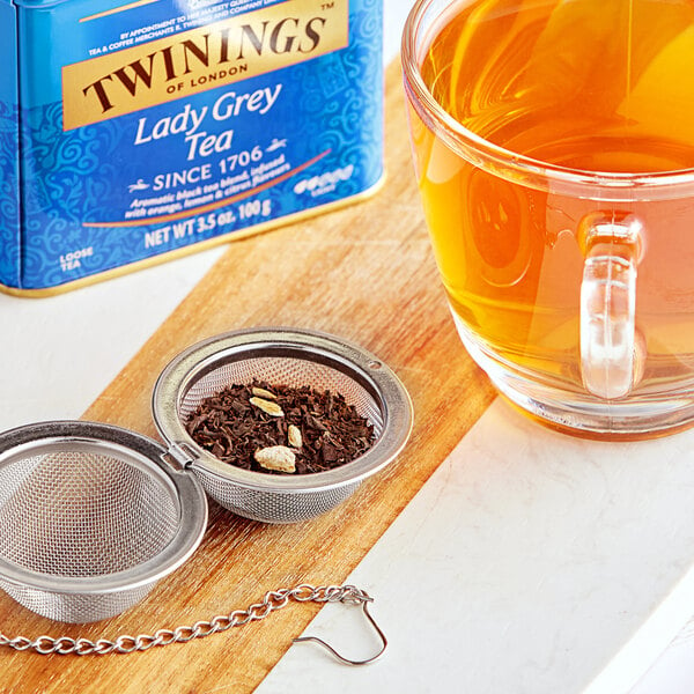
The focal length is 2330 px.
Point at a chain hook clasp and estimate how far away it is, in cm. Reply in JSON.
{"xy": [368, 615], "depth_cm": 48.6}
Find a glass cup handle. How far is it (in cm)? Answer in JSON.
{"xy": [610, 303], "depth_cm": 46.7}
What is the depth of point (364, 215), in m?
0.586
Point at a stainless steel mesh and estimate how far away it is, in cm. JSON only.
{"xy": [293, 373], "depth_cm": 53.3}
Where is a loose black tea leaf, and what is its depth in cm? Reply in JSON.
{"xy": [279, 429], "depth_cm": 51.0}
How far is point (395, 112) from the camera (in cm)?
61.8
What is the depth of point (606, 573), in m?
0.498
